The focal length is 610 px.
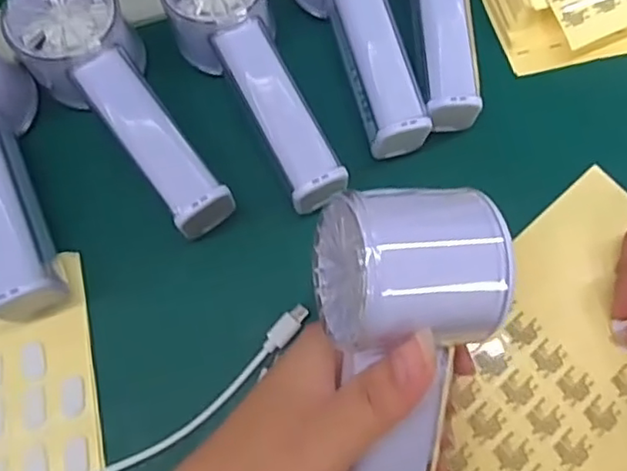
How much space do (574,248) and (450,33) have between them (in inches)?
5.25

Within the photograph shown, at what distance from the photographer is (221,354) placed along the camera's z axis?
1.046 ft

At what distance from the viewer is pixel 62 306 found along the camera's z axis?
325 millimetres

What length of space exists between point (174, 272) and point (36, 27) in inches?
5.61

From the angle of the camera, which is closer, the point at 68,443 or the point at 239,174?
the point at 68,443

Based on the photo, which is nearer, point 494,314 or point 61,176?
point 494,314

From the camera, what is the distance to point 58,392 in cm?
31.2

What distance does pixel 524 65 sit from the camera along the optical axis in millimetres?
353

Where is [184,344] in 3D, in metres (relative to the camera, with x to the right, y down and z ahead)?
(-0.060, 0.050, 0.317)

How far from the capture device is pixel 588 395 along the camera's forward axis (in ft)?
0.957

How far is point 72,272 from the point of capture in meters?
0.327

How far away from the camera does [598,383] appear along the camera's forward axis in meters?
0.293

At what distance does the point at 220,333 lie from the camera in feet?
1.057

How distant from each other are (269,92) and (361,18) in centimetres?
6.8

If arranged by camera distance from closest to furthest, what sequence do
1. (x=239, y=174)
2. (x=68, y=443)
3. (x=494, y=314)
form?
(x=494, y=314) → (x=68, y=443) → (x=239, y=174)

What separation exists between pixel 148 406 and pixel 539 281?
0.198m

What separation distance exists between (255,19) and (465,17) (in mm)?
115

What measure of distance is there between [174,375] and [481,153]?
8.81 inches

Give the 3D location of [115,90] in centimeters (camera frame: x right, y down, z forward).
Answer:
(-9.8, -7.5, 31.4)

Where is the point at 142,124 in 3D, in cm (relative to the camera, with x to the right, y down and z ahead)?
(-8.3, -5.7, 30.9)

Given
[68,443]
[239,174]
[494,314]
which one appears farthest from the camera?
[239,174]

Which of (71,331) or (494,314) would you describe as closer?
(494,314)

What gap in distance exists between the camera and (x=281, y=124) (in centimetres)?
30.9
